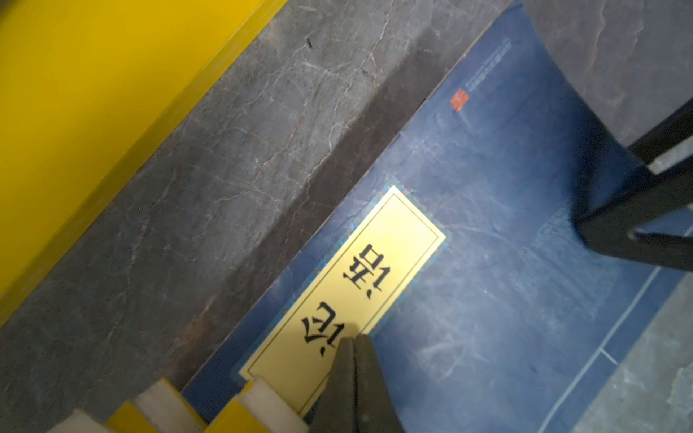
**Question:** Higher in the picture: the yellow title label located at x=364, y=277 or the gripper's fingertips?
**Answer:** the yellow title label located at x=364, y=277

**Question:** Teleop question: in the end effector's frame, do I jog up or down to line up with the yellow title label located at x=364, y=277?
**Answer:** up

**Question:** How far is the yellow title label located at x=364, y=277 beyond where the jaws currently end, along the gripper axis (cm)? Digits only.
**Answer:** 1.4

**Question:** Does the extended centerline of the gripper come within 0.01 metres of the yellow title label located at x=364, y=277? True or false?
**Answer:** false

